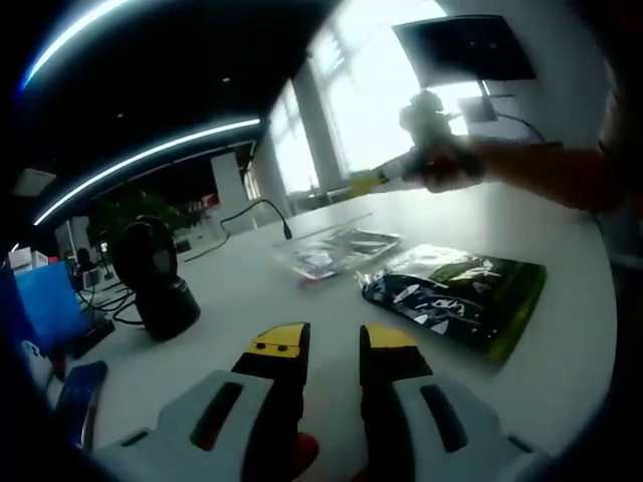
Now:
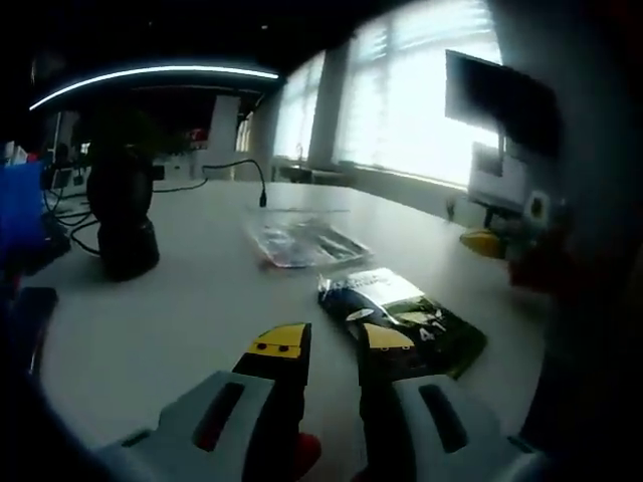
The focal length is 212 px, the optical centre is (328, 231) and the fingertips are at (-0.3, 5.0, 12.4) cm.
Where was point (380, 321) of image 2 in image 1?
[427, 291]
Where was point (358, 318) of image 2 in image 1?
[405, 297]
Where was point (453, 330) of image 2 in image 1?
[509, 273]
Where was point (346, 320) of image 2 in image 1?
[393, 303]
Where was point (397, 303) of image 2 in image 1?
[442, 270]
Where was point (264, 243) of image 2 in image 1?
[298, 265]
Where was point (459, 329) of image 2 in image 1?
[515, 270]
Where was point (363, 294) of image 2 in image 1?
[405, 274]
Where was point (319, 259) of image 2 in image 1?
[353, 261]
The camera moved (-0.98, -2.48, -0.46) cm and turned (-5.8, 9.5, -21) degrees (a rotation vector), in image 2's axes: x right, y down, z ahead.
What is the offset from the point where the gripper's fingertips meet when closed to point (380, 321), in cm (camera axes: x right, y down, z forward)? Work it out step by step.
In image 1: (427, 291)
Lens distortion: noticeable, but triangulation still works here
Without the rotation = (427, 291) rotated by (5.8, -9.5, 21) degrees = (364, 289)
Disparity in y = 289 - 321 = -32 px
Pixels from centre = 289 - 231 = 58 px
Depth = (focal length * move down - pixels from centre * move ahead) / disparity = (212 * (-2.48) - 58 * (-0.46)) / (-32) = (-525.76 - (-26.68)) / (-32) = -499.08 / (-32) = 15.6 cm
Right of the camera ≈ 4.2 cm
Down from the camera ≈ 7.3 cm
Offset = (right, down, depth) - fingertips = (4.2, 7.3, 15.6) - (-0.3, 5.0, 12.4) = (4.5, 2.3, 3.2) cm
Between the fingers? no
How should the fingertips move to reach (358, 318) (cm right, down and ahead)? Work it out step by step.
In image 1: (405, 297)
Lens distortion: small
Without the rotation = (405, 297) rotated by (5.8, -9.5, 21) degrees = (343, 288)
Disparity in y = 288 - 318 = -30 px
Pixels from centre = 288 - 231 = 57 px
Depth = (focal length * move down - pixels from centre * move ahead) / disparity = (212 * (-2.48) - 57 * (-0.46)) / (-30) = (-525.76 - (-26.22)) / (-30) = -499.54 / (-30) = 16.7 cm
Right of the camera ≈ 2.5 cm
Down from the camera ≈ 7.4 cm
Offset = (right, down, depth) - fingertips = (2.5, 7.4, 16.7) - (-0.3, 5.0, 12.4) = (2.8, 2.4, 4.3) cm
Between the fingers? no
